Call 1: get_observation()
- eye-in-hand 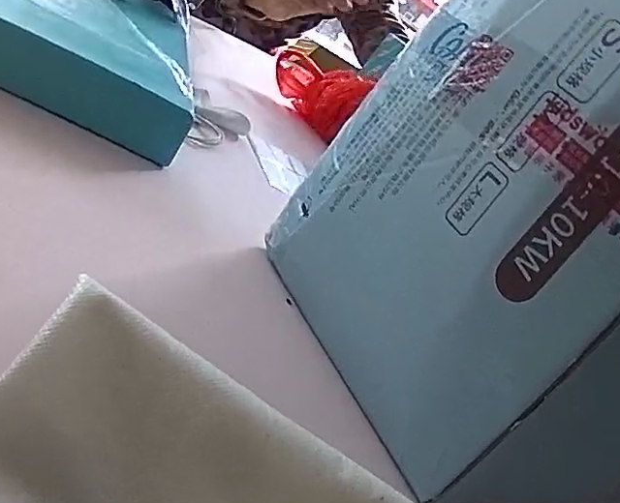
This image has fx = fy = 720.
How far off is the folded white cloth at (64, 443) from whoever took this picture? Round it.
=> 15 cm.
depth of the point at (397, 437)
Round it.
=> 29 cm.
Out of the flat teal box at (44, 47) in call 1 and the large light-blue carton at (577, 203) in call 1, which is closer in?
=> The large light-blue carton.
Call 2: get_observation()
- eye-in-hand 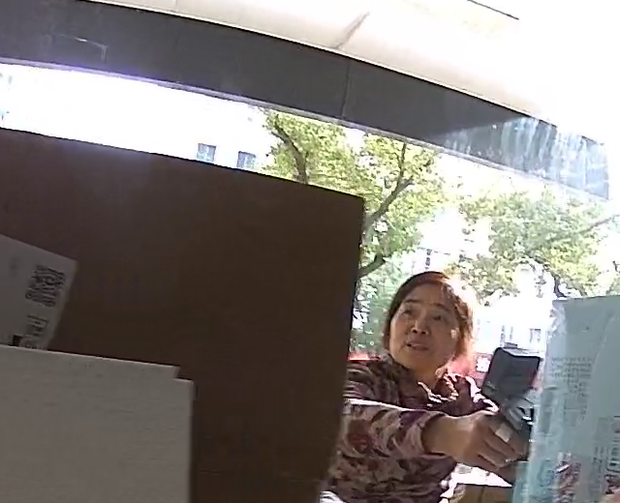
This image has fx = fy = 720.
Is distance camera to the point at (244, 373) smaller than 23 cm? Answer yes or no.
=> No.
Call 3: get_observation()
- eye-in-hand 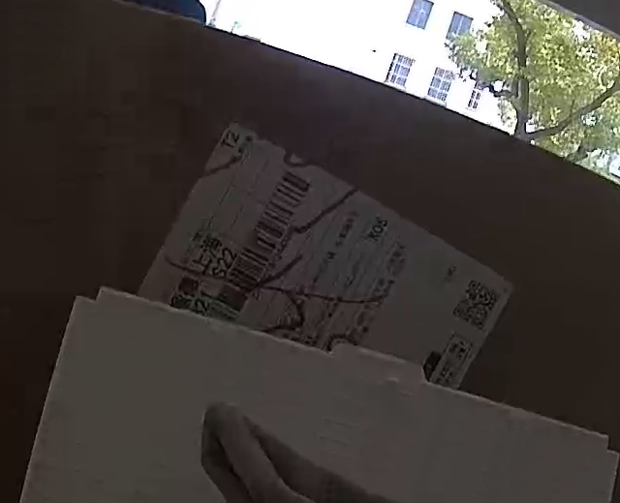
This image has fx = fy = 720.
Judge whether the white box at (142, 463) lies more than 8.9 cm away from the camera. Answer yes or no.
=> Yes.
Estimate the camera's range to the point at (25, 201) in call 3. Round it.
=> 26 cm.
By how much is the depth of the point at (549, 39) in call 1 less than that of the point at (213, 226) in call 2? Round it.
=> 6 cm.
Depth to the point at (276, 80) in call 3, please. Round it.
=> 27 cm.
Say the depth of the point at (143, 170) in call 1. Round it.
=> 38 cm.
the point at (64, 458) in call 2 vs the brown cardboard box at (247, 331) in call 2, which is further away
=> The brown cardboard box at (247, 331) in call 2.
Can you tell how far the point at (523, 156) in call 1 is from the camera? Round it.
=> 27 cm.
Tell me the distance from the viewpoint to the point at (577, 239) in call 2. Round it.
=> 359 cm.
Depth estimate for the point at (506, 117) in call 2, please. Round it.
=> 403 cm.
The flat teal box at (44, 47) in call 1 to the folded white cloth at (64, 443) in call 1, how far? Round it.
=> 26 cm.
